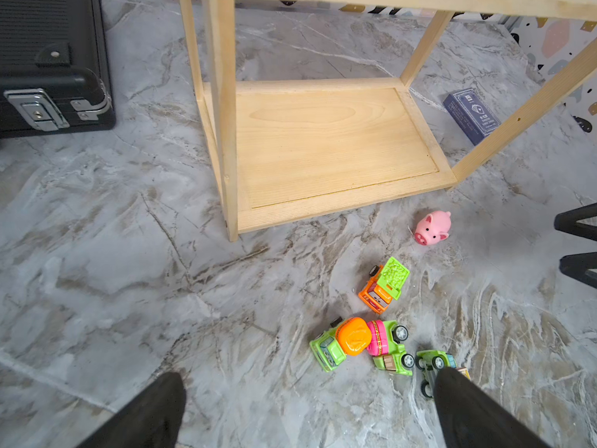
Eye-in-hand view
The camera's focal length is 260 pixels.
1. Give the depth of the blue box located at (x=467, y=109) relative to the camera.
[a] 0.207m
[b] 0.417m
b
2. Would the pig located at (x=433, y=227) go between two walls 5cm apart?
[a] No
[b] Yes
b
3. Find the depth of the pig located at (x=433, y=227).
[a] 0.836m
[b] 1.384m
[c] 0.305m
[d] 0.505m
c
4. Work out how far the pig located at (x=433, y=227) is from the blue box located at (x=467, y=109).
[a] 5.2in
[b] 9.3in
b
